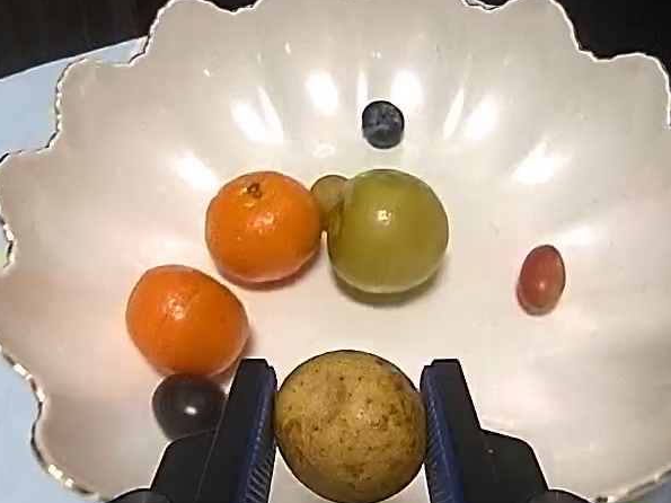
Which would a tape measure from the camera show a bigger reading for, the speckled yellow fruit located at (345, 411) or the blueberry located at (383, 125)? the blueberry
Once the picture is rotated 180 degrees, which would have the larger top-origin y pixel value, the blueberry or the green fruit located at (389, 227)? the blueberry
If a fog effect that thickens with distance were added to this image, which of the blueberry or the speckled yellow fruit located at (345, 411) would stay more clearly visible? the speckled yellow fruit
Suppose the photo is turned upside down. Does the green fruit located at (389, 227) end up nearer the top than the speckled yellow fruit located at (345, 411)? no
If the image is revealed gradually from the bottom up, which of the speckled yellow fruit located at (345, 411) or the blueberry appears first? the speckled yellow fruit
